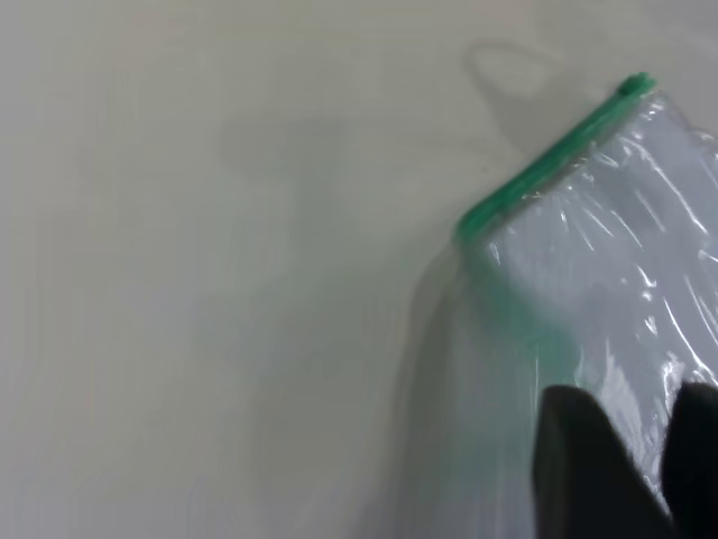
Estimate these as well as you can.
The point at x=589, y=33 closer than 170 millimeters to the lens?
Nope.
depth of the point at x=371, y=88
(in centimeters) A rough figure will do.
Approximately 37 centimeters.
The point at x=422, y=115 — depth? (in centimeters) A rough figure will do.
Approximately 37 centimeters.
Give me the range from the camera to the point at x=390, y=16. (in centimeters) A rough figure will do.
Approximately 40 centimeters.
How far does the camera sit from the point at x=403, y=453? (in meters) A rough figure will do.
Approximately 0.28 meters.
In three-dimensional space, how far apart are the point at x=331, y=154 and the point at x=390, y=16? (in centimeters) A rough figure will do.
Approximately 10 centimeters.
